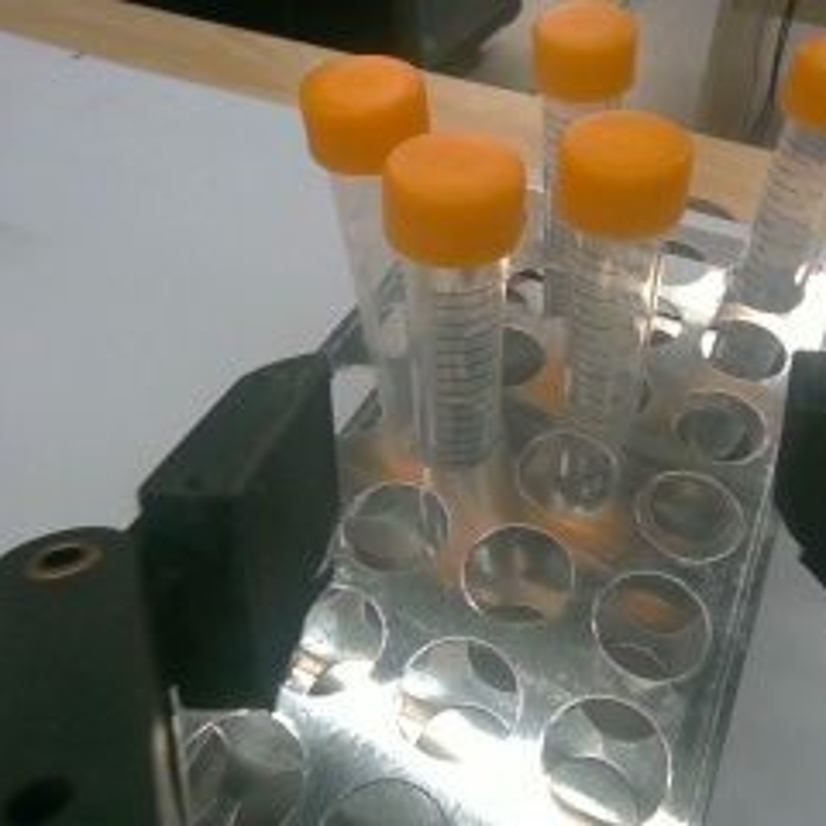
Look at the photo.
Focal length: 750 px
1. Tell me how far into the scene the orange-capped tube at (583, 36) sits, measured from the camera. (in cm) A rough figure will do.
14
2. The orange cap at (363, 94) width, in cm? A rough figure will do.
2
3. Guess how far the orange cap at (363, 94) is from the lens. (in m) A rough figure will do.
0.12
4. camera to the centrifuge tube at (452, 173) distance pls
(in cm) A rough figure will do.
12
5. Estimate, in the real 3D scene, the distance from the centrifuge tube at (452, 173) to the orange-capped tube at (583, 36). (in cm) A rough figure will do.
5
